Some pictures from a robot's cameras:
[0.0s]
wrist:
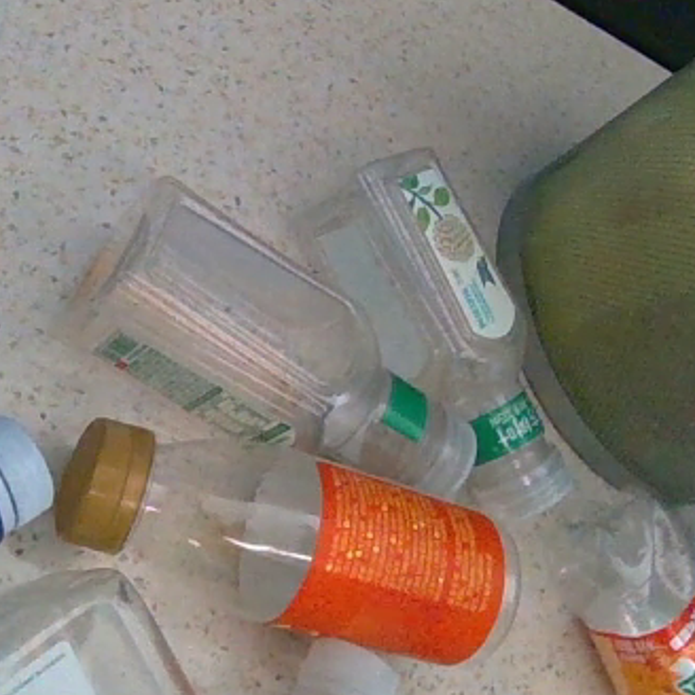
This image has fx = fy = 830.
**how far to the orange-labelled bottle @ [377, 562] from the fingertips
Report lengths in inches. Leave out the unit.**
7.2

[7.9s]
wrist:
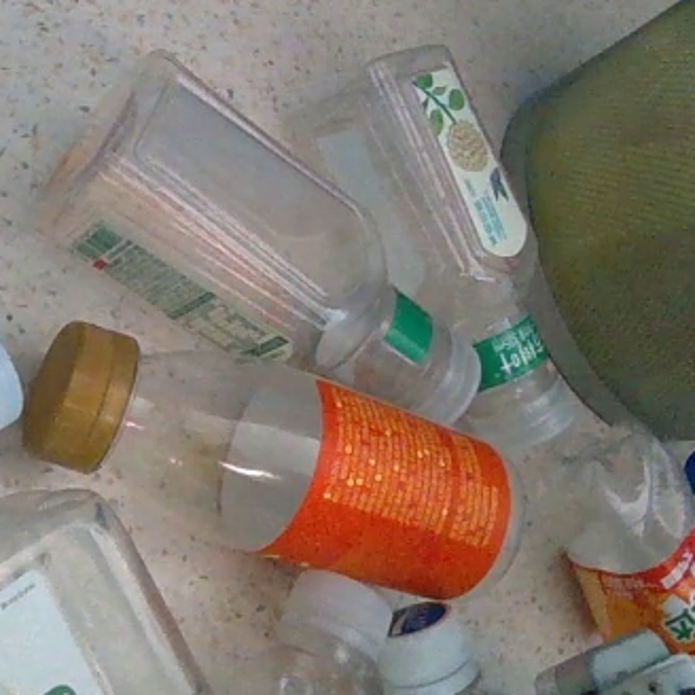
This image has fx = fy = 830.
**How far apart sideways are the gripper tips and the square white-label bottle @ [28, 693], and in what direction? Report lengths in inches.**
left 2.2

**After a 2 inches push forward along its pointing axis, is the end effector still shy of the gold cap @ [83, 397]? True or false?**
true

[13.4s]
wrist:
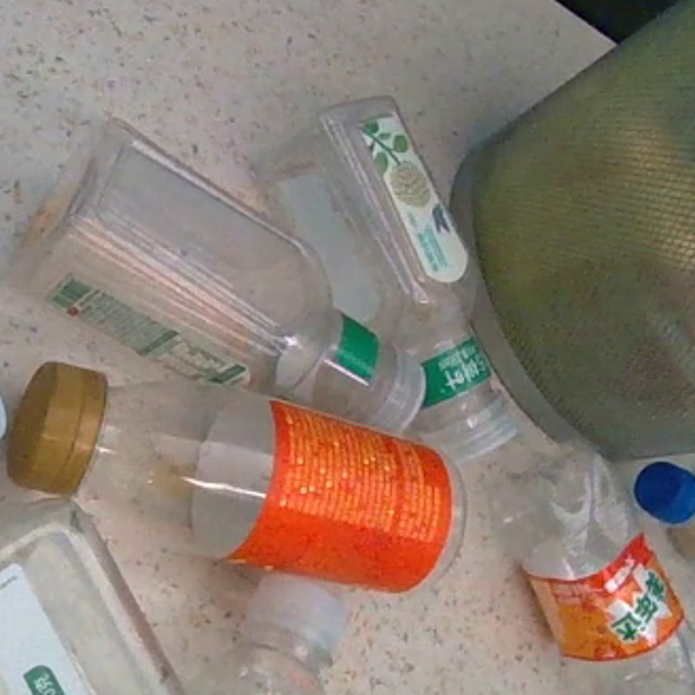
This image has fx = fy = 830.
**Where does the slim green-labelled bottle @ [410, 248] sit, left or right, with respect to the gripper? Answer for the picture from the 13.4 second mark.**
right

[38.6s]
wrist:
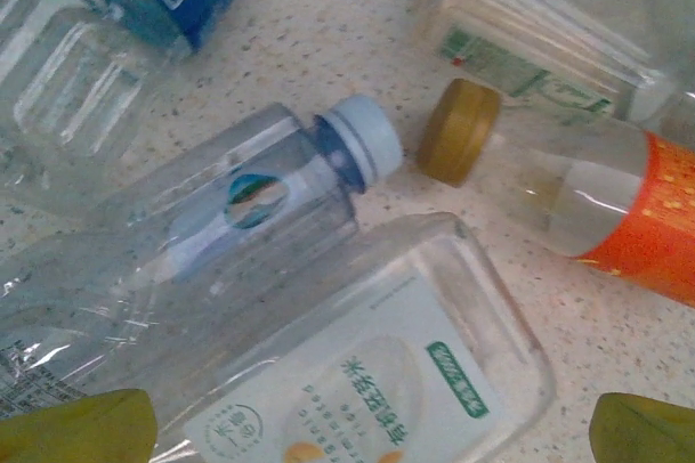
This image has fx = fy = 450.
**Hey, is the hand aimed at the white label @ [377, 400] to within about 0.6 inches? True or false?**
false

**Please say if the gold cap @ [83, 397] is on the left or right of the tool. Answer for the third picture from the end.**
left

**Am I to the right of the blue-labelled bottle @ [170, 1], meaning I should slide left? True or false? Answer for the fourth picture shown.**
true

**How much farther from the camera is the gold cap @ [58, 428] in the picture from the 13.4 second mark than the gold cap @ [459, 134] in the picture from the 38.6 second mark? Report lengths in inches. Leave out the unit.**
3.3

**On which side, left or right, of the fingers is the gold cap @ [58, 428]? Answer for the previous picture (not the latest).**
left

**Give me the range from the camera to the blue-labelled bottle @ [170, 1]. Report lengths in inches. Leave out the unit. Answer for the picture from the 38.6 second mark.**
5.3

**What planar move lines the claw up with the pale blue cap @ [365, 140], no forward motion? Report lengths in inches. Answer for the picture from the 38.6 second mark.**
left 0.1, up 1.5

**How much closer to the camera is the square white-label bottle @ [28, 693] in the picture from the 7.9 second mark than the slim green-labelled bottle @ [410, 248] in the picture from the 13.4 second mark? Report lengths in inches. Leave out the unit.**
6.6

